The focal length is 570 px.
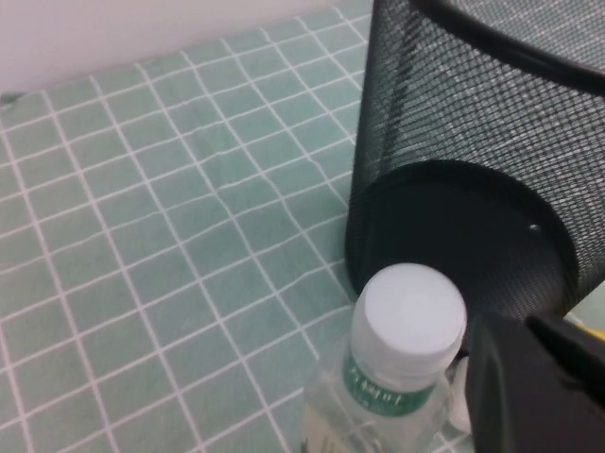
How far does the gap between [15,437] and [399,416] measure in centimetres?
27.6

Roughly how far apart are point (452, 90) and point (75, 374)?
31.7cm

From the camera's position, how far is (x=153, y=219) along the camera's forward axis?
1.618 ft

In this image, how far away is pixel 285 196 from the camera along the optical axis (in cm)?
50.9

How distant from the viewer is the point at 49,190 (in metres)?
0.51

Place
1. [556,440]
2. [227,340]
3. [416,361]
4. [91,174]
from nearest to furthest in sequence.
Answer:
1. [556,440]
2. [416,361]
3. [227,340]
4. [91,174]

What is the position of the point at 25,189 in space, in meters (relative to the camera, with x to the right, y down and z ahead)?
(-0.243, -0.041, 0.512)

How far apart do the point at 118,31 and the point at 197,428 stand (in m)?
0.41

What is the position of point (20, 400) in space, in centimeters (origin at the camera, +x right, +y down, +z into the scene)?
(-19.2, 11.4, 39.6)

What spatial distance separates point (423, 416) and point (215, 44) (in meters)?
0.52

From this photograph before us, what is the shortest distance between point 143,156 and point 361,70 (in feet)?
0.83

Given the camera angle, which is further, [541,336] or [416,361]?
[416,361]

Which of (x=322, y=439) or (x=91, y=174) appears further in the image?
(x=91, y=174)

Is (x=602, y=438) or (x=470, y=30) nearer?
(x=602, y=438)

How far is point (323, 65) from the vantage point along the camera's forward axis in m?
0.63

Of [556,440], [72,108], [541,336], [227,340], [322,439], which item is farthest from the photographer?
[72,108]

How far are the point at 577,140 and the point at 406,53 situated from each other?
0.280 feet

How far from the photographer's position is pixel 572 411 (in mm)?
74

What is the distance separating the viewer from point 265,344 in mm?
421

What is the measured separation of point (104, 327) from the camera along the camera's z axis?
43.2cm

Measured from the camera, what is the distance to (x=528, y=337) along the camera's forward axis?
0.10 m

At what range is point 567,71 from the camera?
0.715ft

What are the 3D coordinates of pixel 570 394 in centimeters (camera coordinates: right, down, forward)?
(3.8, 2.2, 8.0)
